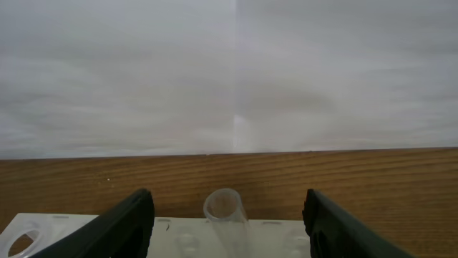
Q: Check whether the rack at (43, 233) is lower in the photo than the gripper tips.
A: yes
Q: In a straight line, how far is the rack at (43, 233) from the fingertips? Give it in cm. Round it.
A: around 11 cm
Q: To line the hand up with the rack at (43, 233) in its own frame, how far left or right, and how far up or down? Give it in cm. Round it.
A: 11 cm left / 4 cm down
